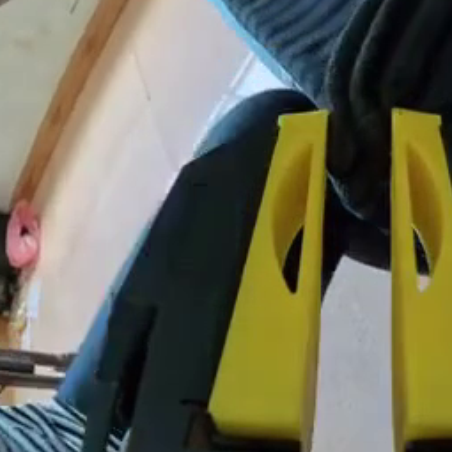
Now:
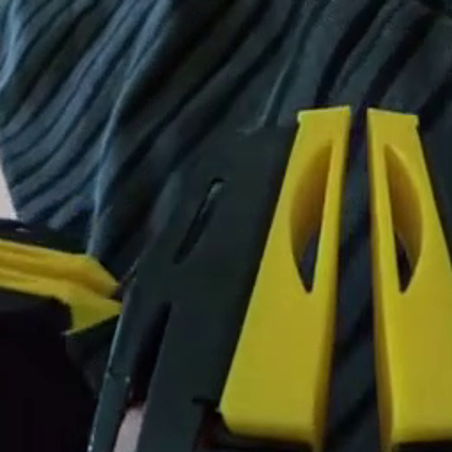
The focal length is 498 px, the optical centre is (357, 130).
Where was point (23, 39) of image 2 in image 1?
out of view
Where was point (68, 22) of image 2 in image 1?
out of view
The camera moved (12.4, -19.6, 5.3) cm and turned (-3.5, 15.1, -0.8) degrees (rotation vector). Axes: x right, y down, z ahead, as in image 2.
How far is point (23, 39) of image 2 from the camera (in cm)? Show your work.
Same point in image 1: out of view, so can't triangulate
Depth by eye ≈ 49.5 cm
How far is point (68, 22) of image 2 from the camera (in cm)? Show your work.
Same point in image 1: out of view, so can't triangulate
Depth by eye ≈ 48.2 cm
